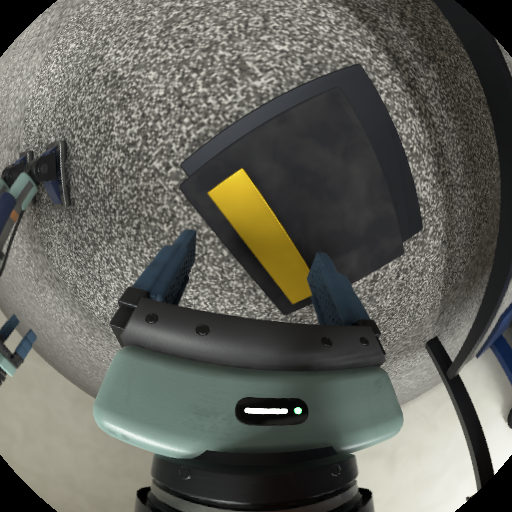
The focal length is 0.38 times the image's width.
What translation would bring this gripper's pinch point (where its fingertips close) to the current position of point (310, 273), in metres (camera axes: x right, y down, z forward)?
(0.046, 0.014, 0.004)

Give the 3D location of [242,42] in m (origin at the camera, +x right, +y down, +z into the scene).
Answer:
(-0.021, -0.330, 0.170)

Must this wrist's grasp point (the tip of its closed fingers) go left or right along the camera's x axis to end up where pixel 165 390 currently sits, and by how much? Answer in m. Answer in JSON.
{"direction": "left", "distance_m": 0.022}

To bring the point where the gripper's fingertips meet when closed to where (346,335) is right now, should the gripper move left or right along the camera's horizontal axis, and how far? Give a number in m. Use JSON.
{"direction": "right", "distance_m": 0.036}

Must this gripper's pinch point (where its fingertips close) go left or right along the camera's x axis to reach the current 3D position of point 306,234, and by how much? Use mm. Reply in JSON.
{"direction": "right", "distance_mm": 64}

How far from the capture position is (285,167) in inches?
7.83

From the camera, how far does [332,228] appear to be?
0.233 metres

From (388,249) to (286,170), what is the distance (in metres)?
0.189

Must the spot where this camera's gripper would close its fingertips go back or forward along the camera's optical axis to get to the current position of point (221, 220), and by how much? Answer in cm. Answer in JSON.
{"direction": "forward", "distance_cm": 8.0}

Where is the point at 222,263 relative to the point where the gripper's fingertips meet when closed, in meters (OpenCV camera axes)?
(-0.064, 0.014, 0.216)

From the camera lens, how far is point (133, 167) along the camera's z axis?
274 mm

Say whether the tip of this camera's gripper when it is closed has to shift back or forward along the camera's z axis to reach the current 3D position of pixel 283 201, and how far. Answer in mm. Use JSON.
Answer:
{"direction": "forward", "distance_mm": 66}

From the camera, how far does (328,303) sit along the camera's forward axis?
0.116 meters

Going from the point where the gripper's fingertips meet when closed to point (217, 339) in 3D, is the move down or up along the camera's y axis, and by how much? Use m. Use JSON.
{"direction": "down", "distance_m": 0.026}

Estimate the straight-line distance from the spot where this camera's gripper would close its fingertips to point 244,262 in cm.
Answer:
11.1

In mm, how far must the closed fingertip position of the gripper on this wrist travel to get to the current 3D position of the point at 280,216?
94

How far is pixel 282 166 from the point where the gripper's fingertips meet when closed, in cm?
11.2

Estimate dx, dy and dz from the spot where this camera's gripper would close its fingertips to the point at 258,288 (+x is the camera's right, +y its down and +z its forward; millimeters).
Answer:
(6, 67, 245)

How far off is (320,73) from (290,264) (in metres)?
0.303

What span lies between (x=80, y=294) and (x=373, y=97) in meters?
0.865
